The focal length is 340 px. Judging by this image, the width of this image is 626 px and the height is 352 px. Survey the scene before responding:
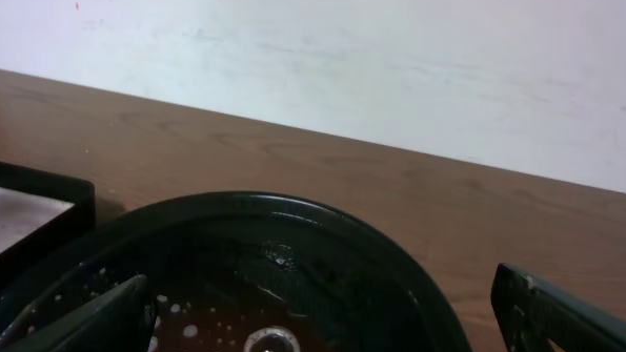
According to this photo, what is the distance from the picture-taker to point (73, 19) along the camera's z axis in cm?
66.5

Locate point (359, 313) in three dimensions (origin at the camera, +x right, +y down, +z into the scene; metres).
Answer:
(0.039, 0.116, 0.288)

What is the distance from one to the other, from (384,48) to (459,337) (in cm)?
41.3

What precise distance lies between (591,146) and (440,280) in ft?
1.199

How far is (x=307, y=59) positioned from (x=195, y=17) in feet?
0.706

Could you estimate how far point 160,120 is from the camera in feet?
1.987

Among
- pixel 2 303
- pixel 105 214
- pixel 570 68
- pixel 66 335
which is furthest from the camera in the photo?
pixel 570 68

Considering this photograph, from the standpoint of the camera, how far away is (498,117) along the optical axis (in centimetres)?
52.0

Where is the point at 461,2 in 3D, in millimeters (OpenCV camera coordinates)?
(205, -240, 466)

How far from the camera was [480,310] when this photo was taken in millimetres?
308

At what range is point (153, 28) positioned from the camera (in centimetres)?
62.4

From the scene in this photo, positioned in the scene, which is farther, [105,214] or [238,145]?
[238,145]

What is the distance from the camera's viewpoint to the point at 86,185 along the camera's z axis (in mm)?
347

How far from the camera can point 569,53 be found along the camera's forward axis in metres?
0.456

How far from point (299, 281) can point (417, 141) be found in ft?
1.175

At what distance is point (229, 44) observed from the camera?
0.594 meters

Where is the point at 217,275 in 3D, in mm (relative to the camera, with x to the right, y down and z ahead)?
(-87, 91, 310)

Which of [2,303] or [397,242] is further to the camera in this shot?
[397,242]

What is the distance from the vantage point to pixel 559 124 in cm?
50.0

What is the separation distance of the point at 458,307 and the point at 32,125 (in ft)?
2.155

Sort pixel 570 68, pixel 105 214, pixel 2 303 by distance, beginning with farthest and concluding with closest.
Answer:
1. pixel 570 68
2. pixel 105 214
3. pixel 2 303

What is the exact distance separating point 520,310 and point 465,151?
524mm

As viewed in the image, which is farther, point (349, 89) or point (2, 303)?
point (349, 89)
